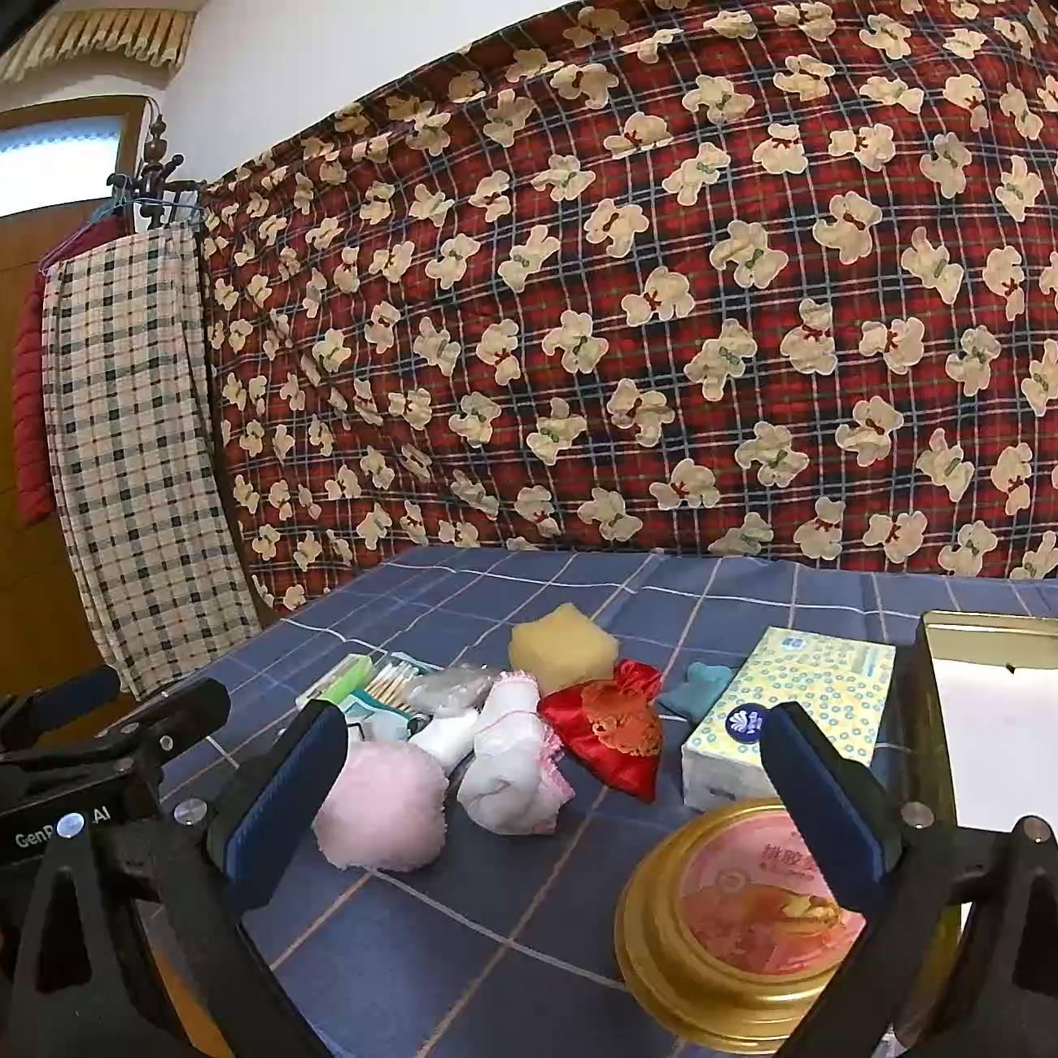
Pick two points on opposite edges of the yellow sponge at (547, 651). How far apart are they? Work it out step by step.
Real span ≈ 7.6 cm
Edge pixels: (509, 661), (610, 635)
Span in the image = √((610 - 509)² + (661 - 635)²) = 104 px
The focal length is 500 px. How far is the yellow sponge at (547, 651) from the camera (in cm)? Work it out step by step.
Distance = focal length · real span / span in the image = 500 · 7.6 / 104 = 36.5 cm
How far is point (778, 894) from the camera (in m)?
0.14
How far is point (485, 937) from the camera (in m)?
0.18
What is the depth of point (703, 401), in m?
0.48
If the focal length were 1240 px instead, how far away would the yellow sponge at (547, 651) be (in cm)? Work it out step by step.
Distance = focal length · real span / span in the image = 1240 · 7.6 / 104 = 90.6 cm
